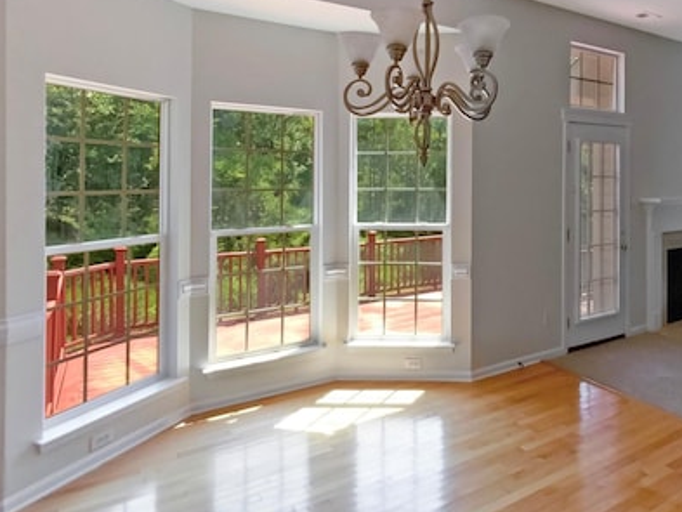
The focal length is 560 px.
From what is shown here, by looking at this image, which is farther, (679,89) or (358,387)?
(679,89)

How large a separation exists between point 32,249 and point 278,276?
1657mm

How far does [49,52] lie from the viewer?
9.99 feet

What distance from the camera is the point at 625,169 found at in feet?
17.1

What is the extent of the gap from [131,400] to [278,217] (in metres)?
1.56

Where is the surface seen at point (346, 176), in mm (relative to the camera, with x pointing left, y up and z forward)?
(-60, 598, 4340)

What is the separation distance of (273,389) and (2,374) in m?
1.78

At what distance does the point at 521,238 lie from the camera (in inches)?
178

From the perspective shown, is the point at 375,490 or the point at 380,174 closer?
the point at 375,490

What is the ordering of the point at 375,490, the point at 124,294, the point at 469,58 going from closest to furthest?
the point at 469,58
the point at 375,490
the point at 124,294

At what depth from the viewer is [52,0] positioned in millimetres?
3044

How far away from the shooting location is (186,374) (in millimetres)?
3893

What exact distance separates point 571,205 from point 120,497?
4012mm

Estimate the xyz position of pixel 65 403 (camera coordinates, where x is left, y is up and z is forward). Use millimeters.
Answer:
(1489, -818, 3283)

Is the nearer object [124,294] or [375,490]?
[375,490]

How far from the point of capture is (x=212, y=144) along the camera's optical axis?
3.99 metres

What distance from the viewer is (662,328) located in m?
5.46

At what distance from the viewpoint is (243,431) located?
3.58 metres

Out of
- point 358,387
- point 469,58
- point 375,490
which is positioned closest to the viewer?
point 469,58

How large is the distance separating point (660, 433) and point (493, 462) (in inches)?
44.8

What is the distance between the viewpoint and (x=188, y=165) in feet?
12.7

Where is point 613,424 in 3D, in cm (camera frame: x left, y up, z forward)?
(-174, -108, 336)

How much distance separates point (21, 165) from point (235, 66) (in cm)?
158
